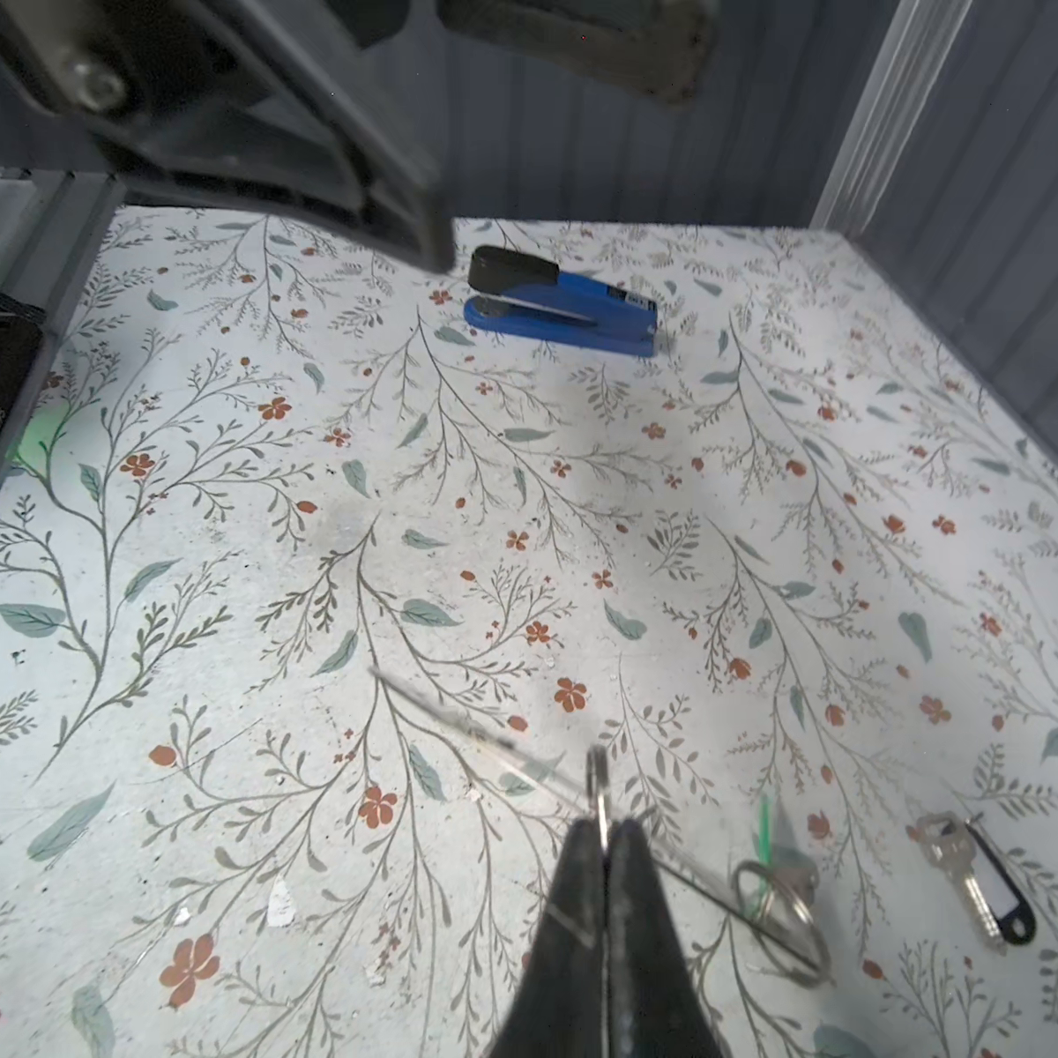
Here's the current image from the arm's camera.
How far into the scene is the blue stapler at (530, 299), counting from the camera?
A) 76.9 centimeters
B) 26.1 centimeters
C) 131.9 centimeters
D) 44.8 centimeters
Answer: D
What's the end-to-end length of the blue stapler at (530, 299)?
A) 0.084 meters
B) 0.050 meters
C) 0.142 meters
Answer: C
